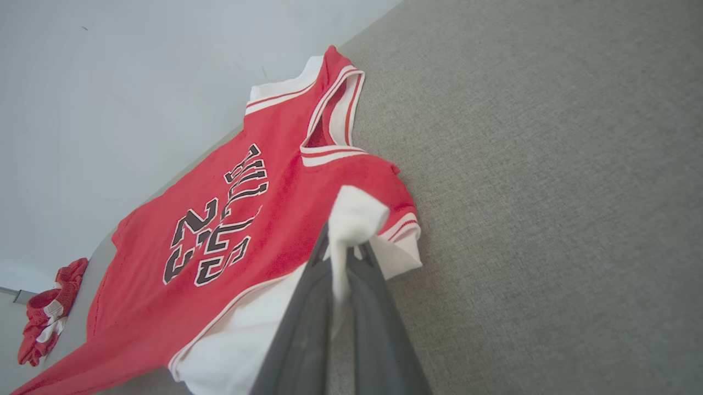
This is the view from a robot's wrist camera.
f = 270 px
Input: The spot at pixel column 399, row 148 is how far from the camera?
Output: about 20.4 cm
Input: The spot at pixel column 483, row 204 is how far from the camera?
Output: about 15.5 cm
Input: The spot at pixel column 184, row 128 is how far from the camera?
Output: about 59.4 cm
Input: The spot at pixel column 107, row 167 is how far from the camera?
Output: about 63.6 cm
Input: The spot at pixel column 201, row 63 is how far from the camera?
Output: about 50.5 cm
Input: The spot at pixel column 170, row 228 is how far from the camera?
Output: about 34.1 cm
